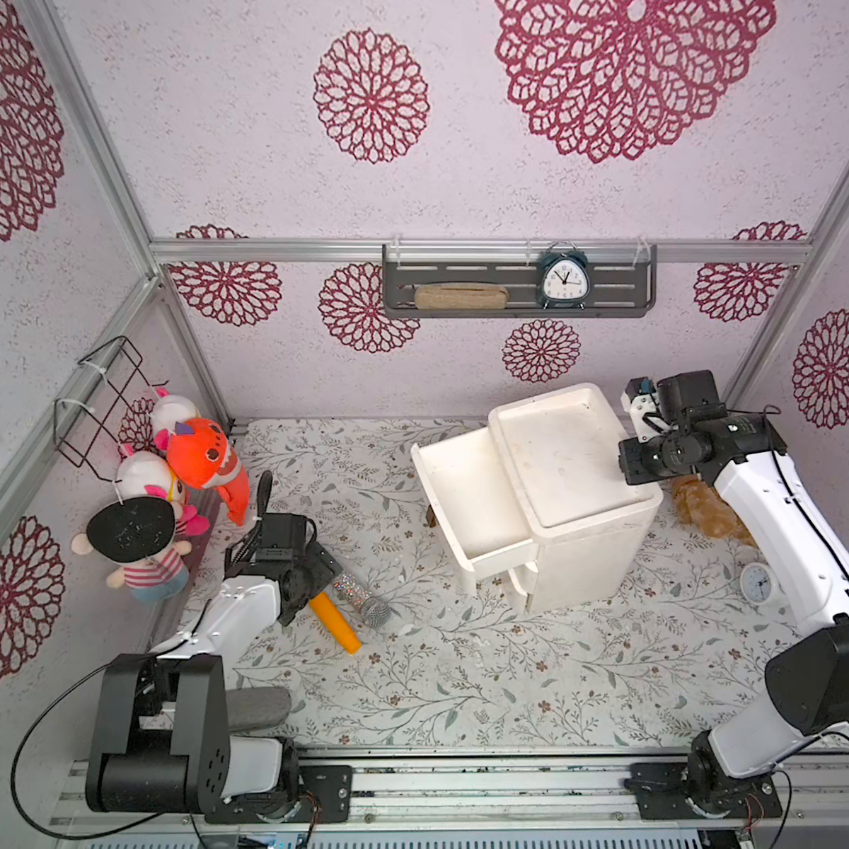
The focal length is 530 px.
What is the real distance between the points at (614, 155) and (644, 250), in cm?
16.5
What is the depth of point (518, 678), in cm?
86.8
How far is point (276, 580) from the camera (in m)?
0.636
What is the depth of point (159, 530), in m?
0.798
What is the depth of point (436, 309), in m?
0.923
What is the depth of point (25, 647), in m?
0.701
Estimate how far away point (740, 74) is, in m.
0.764
